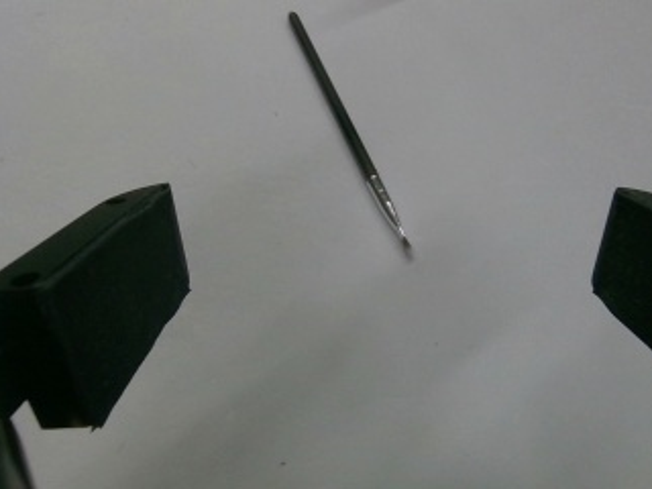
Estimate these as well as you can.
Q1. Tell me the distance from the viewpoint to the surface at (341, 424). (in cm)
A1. 14.3

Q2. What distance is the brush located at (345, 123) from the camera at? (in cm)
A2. 20.3

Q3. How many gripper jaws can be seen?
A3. Two gripper jaws can be seen.

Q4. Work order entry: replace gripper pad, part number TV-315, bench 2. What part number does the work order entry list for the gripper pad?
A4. The part number listed is TV-315.

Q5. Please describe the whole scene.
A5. A slim tool with a dark handle and a shiny metal section near its pointed tip lies on a plain pale grey surface. Two black gripper jaws show at the left and right edges of the view. The surface has soft shadows and a few tiny specks.

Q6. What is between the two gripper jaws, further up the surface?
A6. A thin, dark-handled brush

